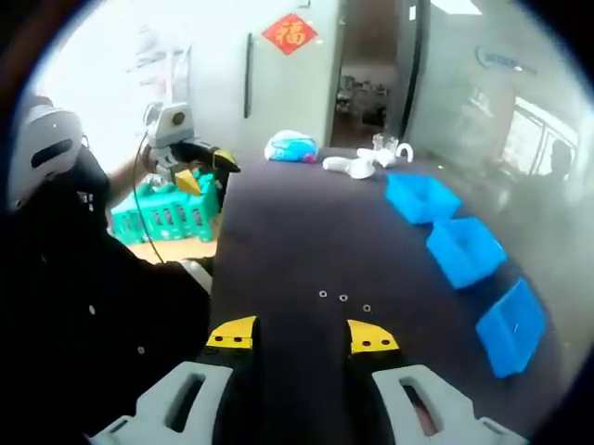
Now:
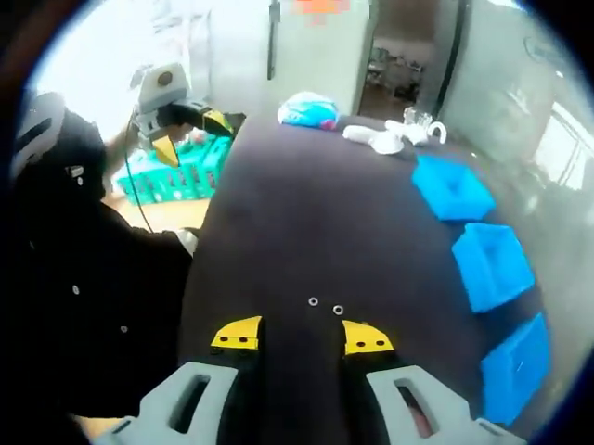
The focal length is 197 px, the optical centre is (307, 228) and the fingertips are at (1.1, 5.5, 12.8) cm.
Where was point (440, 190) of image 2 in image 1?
[410, 199]
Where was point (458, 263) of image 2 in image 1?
[433, 255]
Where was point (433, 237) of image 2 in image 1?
[409, 238]
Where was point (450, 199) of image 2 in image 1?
[420, 205]
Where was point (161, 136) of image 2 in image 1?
[182, 169]
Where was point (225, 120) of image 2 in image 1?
[233, 158]
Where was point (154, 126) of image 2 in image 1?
[171, 160]
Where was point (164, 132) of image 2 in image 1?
[183, 166]
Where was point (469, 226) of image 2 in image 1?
[437, 222]
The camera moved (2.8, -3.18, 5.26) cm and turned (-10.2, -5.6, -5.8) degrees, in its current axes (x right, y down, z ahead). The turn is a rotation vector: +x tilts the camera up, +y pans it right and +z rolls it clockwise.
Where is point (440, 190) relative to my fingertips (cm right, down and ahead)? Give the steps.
In image 1: (410, 199)
Lens distortion: too large to triangulate
Depth by eye: about 26.0 cm
Right of the camera: about 21.4 cm
Down from the camera: about -6.2 cm
Offset = (right, down, depth) - fingertips = (21.4, -6.2, 26.0) - (1.1, 5.5, 12.8) = (20.3, -11.7, 13.2) cm
Is that point where the fingertips would close? no
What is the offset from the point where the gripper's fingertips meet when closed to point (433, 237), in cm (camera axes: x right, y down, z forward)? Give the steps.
In image 1: (409, 238)
Lens distortion: too large to triangulate
Depth by eye: about 24.8 cm
Right of the camera: about 18.8 cm
Down from the camera: about 1.3 cm
Offset = (right, down, depth) - fingertips = (18.8, 1.3, 24.8) - (1.1, 5.5, 12.8) = (17.7, -4.2, 12.0) cm
Is that point where the fingertips would close? no
